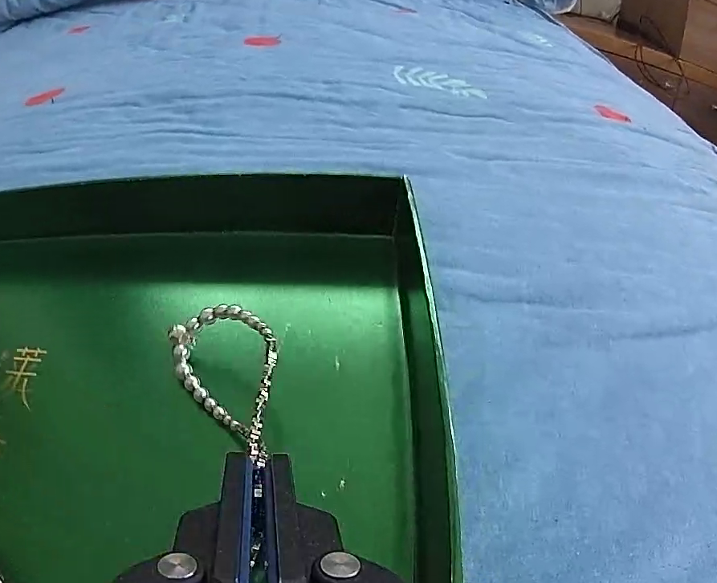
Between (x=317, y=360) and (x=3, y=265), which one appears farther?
(x=3, y=265)

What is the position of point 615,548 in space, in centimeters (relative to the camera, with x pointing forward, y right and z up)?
(12.9, 8.8, -7.8)

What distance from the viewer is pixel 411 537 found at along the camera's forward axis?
0.128 metres

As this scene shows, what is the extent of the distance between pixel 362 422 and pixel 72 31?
2.909ft

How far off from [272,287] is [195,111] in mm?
228

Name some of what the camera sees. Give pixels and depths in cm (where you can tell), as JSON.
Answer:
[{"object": "wooden dresser", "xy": [703, 0]}, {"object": "shallow green tray", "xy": [422, 289], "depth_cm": 16.1}, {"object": "silver bead chain", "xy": [201, 389]}]

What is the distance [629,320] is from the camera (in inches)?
8.13

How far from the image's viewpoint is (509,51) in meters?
0.571

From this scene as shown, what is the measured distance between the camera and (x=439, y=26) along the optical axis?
64.6 centimetres

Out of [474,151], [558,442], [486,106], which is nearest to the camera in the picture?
[558,442]

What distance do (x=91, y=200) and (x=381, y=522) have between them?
18.9cm

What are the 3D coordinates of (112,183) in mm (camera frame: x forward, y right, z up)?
(204, -110, 52)

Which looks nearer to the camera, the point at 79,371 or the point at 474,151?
the point at 79,371

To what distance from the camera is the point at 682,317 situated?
212 mm

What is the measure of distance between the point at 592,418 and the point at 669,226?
0.184m

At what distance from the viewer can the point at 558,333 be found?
19.7cm

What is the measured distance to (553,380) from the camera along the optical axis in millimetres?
179

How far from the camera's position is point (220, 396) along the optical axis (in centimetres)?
15.9
